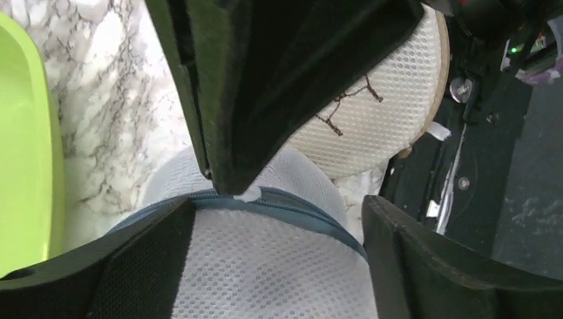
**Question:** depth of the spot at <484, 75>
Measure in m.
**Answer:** Around 0.38 m.

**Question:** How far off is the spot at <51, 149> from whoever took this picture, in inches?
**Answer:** Around 10 in.

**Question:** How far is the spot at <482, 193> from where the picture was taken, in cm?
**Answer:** Around 37 cm.

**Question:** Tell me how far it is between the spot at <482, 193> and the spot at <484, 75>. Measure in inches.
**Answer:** Around 5 in.

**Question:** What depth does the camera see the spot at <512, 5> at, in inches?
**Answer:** Around 13 in.

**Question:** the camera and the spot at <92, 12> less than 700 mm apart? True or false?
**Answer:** True.

